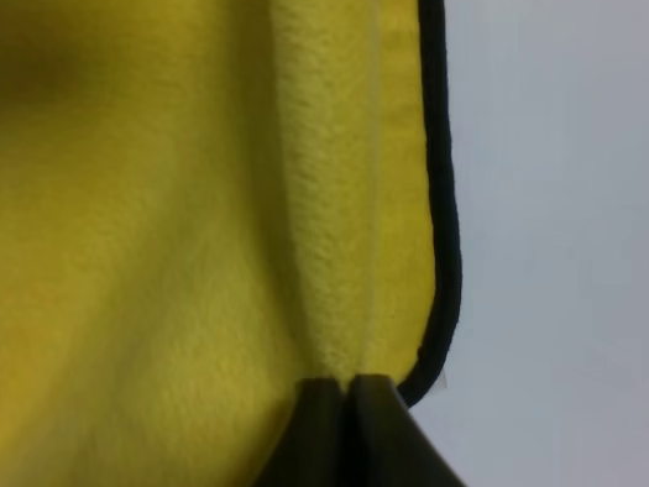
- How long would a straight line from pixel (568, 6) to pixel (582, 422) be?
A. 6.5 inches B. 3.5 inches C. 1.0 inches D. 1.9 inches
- A.
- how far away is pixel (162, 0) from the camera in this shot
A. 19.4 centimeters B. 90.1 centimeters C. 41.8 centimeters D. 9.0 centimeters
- A.
